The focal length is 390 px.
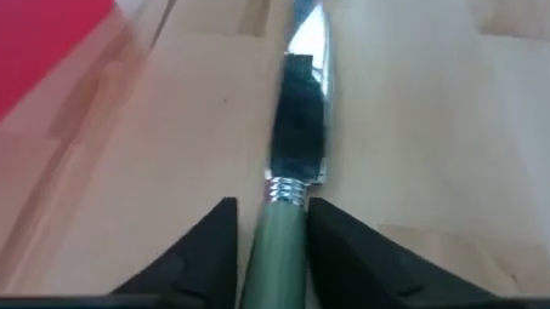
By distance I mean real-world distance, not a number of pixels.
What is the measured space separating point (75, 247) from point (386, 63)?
0.096 m

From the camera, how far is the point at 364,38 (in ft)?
0.405

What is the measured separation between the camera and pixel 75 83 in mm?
112

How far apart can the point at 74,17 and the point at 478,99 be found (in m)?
0.133

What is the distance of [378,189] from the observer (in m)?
0.094

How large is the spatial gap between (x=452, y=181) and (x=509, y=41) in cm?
5.7

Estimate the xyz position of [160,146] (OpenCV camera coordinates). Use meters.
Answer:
(-0.029, -0.002, 0.098)

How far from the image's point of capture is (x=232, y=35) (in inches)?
4.85

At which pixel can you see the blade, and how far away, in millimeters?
[302,95], 107 millimeters

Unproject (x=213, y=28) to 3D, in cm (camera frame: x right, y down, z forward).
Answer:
(-2.0, -4.1, 12.5)

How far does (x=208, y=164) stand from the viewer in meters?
0.095

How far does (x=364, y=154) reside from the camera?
0.326 feet

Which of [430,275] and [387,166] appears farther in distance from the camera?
[387,166]

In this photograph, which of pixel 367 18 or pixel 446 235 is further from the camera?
pixel 367 18

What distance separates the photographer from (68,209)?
88mm

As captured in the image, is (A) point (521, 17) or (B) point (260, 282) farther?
(A) point (521, 17)

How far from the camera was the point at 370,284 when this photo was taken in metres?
0.069

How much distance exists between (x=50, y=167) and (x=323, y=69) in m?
0.077
